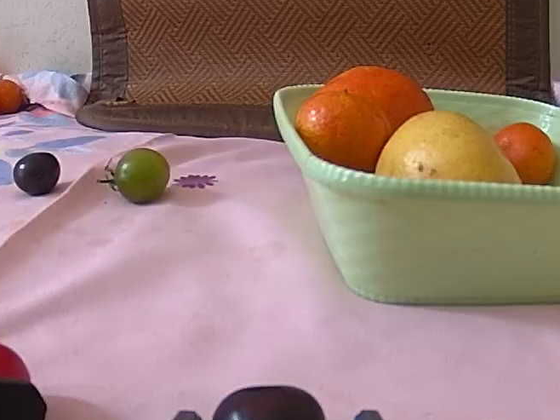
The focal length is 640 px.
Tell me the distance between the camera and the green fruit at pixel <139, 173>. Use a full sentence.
The camera is separated from the green fruit at pixel <139, 173> by 31.3cm.
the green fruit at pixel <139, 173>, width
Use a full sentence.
The true width of the green fruit at pixel <139, 173> is 2.9cm.
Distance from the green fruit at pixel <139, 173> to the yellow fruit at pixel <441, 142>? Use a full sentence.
Taking depth into account, the yellow fruit at pixel <441, 142> and the green fruit at pixel <139, 173> are 15.7cm apart.
